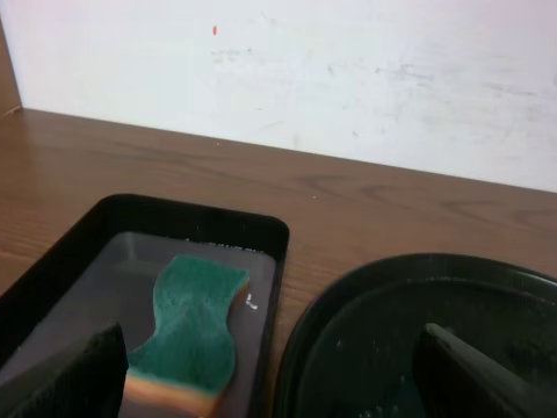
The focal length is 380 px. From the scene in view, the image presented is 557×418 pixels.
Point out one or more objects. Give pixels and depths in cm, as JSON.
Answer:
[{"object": "dark-brown rectangular tray", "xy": [72, 267], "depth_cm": 32.1}]

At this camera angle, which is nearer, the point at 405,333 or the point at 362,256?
the point at 405,333

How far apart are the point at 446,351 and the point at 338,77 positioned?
1.695 feet

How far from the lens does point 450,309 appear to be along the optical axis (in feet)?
1.118

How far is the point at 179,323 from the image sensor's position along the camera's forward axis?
26.4 cm

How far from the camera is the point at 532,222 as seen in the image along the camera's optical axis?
0.500m

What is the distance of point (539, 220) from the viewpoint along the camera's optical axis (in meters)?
0.508

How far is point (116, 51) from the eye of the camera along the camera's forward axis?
1.878ft

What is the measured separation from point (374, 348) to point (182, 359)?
5.81 inches

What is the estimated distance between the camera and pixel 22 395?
0.195ft

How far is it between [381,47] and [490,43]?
0.140 m

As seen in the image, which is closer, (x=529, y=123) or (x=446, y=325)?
(x=446, y=325)

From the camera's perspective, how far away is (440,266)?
37.9 cm

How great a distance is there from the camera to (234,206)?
0.457 m

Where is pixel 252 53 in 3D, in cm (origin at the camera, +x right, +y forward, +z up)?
(-3.8, 54.4, 22.4)

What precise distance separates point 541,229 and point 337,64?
348 mm

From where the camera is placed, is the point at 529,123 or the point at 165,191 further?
the point at 529,123

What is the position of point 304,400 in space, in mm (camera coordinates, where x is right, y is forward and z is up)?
(17, 254, -129)
